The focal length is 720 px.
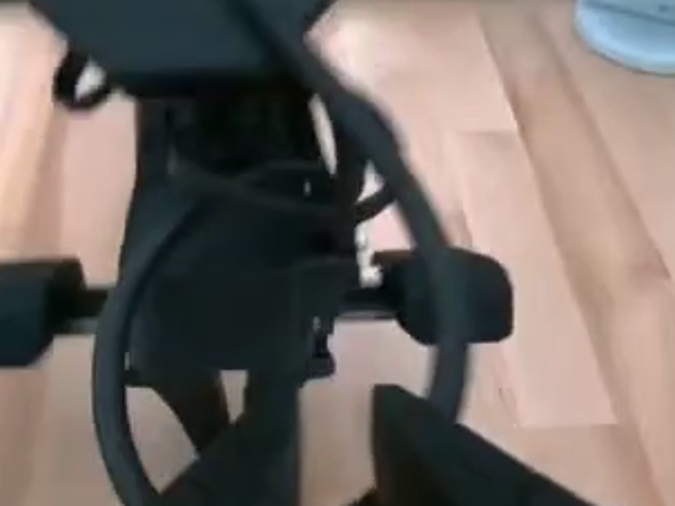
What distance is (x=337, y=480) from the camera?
0.284 m

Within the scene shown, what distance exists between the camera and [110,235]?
365 millimetres

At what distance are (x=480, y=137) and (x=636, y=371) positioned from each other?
0.164 m

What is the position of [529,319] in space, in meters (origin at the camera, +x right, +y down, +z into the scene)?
(0.088, 0.032, 0.342)

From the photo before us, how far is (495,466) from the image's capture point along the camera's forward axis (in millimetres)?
76

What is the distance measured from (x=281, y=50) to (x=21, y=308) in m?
0.124

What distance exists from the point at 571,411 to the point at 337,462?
4.04 inches

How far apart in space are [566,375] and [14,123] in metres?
0.335

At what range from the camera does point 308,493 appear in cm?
28.0

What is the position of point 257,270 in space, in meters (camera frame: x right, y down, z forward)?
(-0.020, 0.005, 0.177)

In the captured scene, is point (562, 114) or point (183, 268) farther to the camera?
point (562, 114)

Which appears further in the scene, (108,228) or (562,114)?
(562,114)

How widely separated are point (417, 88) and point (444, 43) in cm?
5.2

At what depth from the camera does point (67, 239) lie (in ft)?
1.186

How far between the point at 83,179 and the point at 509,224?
0.755ft

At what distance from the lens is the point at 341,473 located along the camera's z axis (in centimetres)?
28.7

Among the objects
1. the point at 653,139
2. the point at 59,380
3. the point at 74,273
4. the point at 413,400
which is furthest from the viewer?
the point at 653,139

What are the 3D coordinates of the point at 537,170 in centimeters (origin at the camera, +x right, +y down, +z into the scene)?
(10.9, -4.5, 41.1)

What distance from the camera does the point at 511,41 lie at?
49.3cm

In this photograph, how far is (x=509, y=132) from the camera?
43.2 cm

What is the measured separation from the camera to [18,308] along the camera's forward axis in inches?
8.59

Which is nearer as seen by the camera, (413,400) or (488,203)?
(413,400)

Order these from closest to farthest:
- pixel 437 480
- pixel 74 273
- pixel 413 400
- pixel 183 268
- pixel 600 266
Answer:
pixel 437 480 → pixel 413 400 → pixel 183 268 → pixel 74 273 → pixel 600 266
